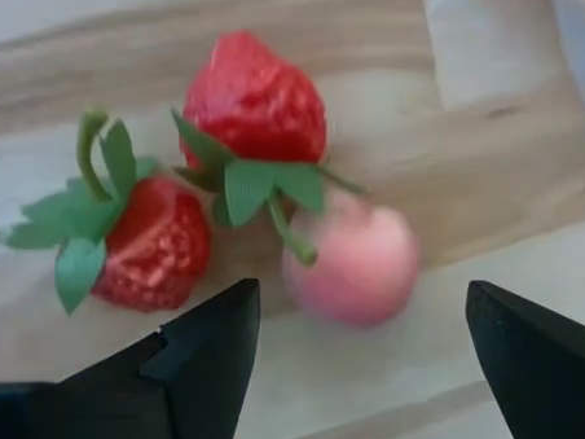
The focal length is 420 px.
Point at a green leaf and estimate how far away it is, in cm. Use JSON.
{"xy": [80, 259], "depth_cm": 8.0}
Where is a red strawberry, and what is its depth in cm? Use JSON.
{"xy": [253, 99], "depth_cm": 8.0}
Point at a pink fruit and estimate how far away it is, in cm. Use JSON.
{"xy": [353, 289], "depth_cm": 10.1}
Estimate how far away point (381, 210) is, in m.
0.108
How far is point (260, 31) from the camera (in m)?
0.102
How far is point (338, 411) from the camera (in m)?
0.138
